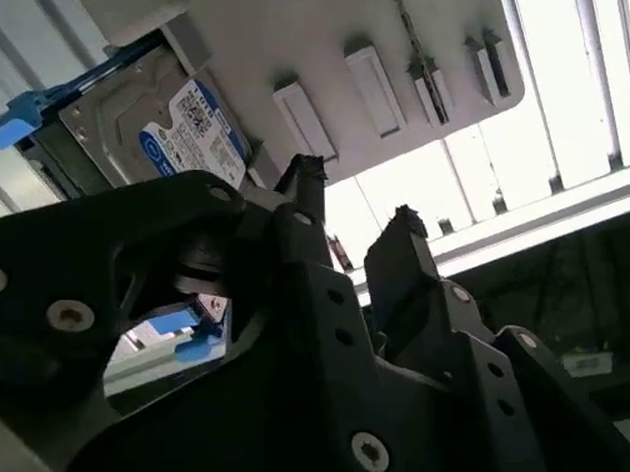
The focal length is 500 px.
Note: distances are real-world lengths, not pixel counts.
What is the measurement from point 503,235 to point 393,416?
0.320 m

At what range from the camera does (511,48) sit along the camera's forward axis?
0.269 meters

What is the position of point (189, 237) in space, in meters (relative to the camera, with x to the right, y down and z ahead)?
(-0.025, 0.000, 0.100)

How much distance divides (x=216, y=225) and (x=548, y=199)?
0.304m

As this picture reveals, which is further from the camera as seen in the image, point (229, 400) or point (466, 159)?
point (466, 159)

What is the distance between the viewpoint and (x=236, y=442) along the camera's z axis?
0.067 metres

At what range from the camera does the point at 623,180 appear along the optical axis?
13.17 inches

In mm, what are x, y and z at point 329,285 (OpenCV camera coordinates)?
(3, 9, 89)

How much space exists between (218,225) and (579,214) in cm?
32.3

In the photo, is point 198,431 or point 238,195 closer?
point 198,431

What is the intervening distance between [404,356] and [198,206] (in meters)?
0.058

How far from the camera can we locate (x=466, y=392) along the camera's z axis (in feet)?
0.286

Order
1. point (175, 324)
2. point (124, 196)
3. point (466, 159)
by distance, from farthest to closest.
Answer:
point (466, 159) → point (175, 324) → point (124, 196)

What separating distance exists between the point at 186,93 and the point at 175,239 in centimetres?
18.1

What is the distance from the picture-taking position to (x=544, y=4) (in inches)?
10.95

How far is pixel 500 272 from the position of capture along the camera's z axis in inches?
52.97

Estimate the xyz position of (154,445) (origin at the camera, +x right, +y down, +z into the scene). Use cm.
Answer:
(-2.0, 2.6, 6.2)

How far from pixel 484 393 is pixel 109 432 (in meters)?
0.059

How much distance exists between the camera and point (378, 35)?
0.283 meters

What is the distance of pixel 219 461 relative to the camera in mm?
63

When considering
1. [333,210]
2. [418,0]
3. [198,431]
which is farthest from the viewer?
[333,210]

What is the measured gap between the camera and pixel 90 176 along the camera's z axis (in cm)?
17.5

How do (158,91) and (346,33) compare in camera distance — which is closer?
(158,91)
